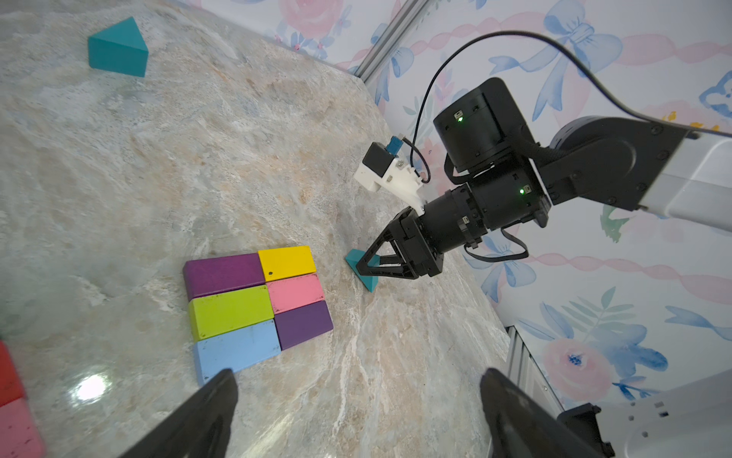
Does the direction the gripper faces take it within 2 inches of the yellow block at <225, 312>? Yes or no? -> No.
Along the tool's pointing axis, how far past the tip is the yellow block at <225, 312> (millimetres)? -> 95 millimetres.
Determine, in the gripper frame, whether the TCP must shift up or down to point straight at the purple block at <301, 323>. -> Down.
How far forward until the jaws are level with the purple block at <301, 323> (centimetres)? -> 12.1 centimetres.
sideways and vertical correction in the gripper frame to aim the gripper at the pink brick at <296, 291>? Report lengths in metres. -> 0.064 metres to the left; 0.077 metres down.
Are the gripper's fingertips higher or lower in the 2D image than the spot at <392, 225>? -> Lower.
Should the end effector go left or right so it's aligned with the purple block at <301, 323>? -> Left.
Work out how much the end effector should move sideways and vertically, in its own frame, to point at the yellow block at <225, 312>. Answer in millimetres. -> 109 millimetres to the left; 58 millimetres down.
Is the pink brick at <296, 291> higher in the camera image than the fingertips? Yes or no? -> Yes.
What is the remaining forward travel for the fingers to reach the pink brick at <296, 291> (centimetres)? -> 14.2 centimetres.
